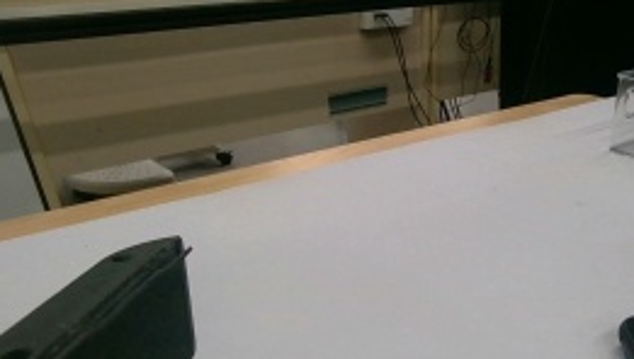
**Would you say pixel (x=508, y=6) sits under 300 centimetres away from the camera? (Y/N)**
Y

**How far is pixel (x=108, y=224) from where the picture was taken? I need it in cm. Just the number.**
42.3

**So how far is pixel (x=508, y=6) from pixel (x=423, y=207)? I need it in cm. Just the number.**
135.4

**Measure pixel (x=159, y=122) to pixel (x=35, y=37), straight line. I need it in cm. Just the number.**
48.9

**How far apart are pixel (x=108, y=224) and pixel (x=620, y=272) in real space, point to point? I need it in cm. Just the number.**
36.5

